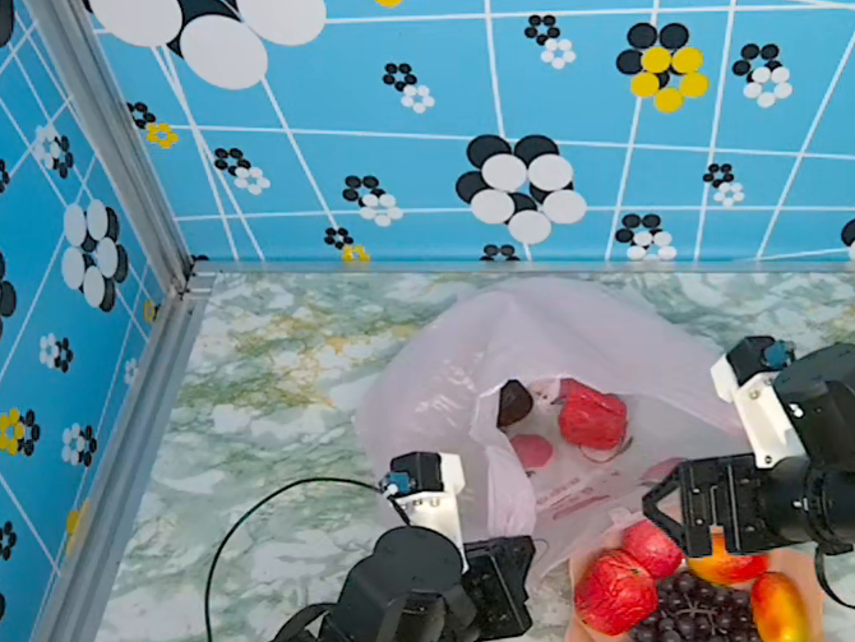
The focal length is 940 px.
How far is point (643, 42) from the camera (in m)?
1.028
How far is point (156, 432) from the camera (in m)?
1.089
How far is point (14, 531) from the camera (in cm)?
93.4
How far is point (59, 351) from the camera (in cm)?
101.1
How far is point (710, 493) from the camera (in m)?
0.645
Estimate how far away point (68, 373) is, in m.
1.028
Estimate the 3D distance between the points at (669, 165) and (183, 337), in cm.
64.7
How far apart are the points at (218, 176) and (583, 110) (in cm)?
46.0
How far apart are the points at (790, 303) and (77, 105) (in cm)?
86.7
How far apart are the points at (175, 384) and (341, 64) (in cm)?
42.9
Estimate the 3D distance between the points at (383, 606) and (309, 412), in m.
0.595
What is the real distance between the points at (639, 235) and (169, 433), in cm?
62.7
